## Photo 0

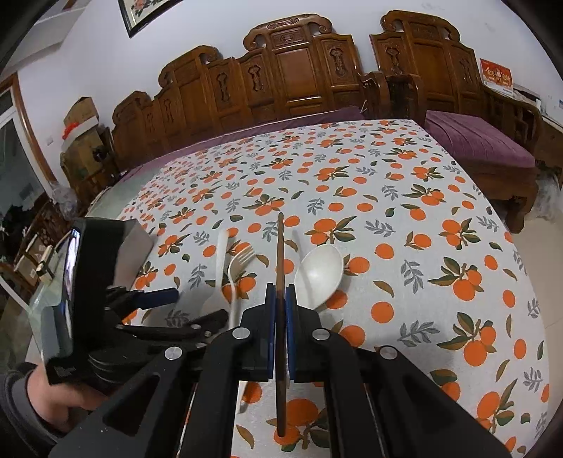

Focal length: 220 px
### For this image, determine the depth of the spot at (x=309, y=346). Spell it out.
Eight centimetres

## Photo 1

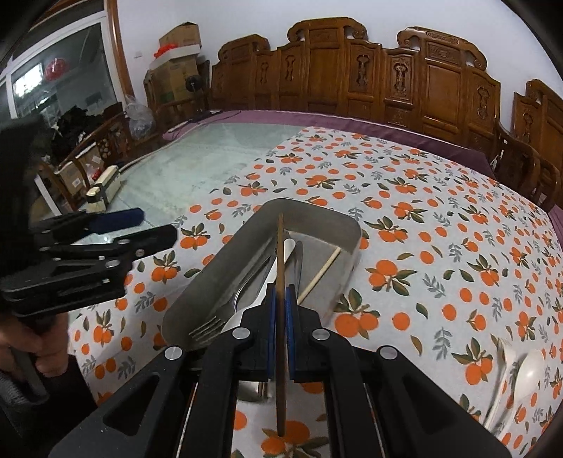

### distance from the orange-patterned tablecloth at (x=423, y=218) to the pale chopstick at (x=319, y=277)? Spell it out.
Twenty centimetres

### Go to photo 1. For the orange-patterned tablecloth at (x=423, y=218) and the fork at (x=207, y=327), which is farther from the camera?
The orange-patterned tablecloth

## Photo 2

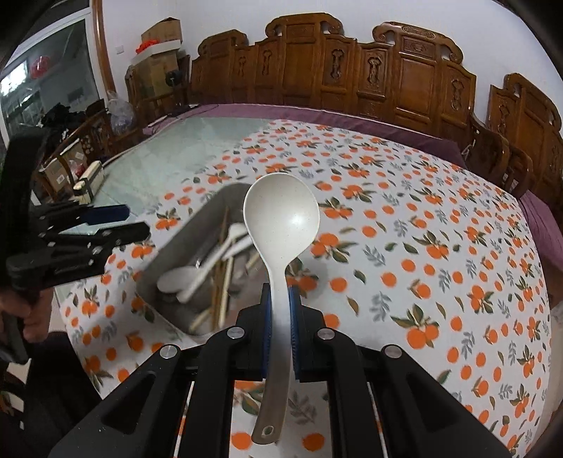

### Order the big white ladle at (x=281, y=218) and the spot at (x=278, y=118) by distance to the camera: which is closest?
The big white ladle at (x=281, y=218)

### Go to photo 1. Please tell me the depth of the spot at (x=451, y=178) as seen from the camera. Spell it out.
Thirty-six centimetres

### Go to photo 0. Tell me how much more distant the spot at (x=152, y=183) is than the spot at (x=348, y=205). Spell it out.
Thirty-two centimetres

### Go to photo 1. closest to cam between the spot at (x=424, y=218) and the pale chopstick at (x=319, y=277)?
The pale chopstick at (x=319, y=277)

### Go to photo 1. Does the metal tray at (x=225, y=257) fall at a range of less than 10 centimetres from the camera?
No

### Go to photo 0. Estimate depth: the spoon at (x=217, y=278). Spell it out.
Twenty-five centimetres

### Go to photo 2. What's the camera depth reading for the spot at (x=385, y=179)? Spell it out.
Thirty-nine centimetres

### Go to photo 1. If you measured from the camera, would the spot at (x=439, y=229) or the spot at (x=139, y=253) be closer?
The spot at (x=139, y=253)

